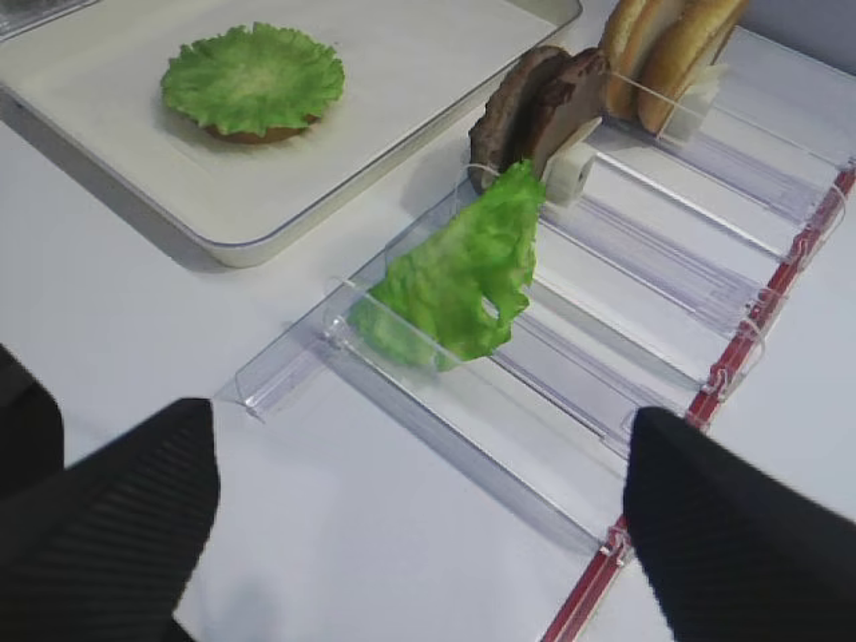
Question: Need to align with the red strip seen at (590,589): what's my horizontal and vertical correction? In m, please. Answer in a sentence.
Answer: The planar move that aligns the end effector with the red strip seen at (590,589) is 0.067 meters to the right and 0.142 meters down.

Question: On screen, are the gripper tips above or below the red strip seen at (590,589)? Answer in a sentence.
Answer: In the image, the gripper tips are above the red strip seen at (590,589).

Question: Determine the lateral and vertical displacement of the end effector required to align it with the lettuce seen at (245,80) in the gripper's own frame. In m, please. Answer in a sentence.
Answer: Depth aside, aligning with the lettuce seen at (245,80) needs a move of 0.118 meters to the left and 0.044 meters up.

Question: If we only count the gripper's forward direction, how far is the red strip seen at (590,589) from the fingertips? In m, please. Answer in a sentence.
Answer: Only counting the approach direction, the red strip seen at (590,589) is forward of the fingertip plane by 0.103 meters.

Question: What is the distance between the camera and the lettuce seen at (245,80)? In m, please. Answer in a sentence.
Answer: The camera sees the lettuce seen at (245,80) at a depth of 0.425 meters.

